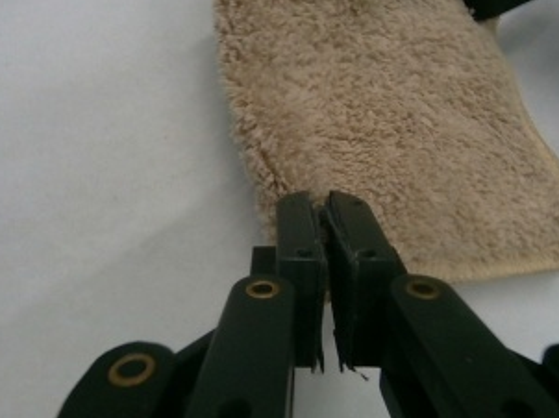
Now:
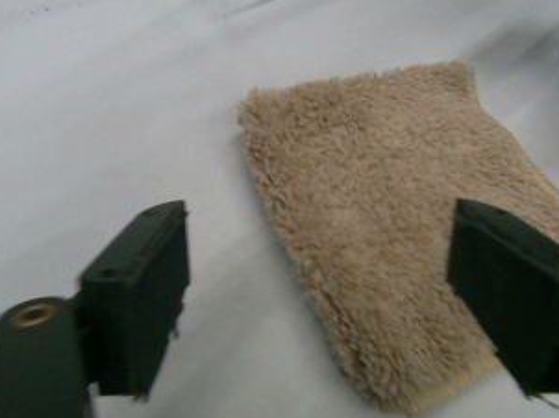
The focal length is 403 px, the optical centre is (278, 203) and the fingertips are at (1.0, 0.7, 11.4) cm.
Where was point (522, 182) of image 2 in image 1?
[505, 122]
